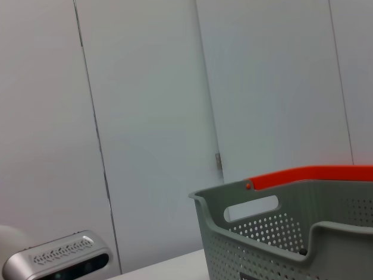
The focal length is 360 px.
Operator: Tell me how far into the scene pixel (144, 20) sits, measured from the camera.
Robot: It's roughly 93.7 centimetres from the lens.
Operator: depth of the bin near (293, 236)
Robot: Close to 63.3 centimetres.
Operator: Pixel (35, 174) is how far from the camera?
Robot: Around 85.0 centimetres.
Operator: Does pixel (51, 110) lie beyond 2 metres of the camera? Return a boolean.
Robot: false
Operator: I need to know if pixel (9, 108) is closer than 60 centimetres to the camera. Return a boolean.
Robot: false
